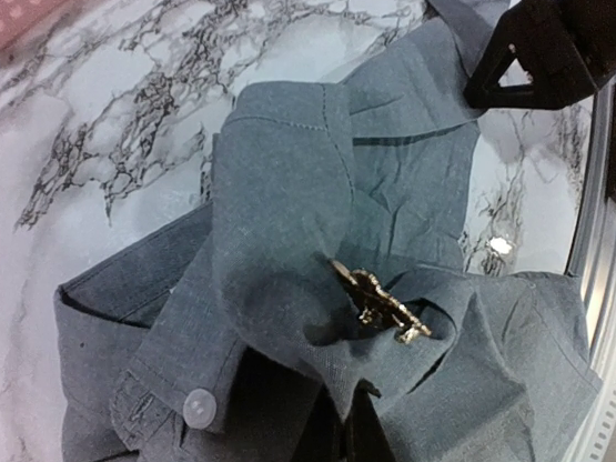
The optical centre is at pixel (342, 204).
What translation, in cm, carries the fingertip point onto the gold brooch? Express it along the camera axes: x right, y down, z forward.
(1.1, -2.3, 0.6)
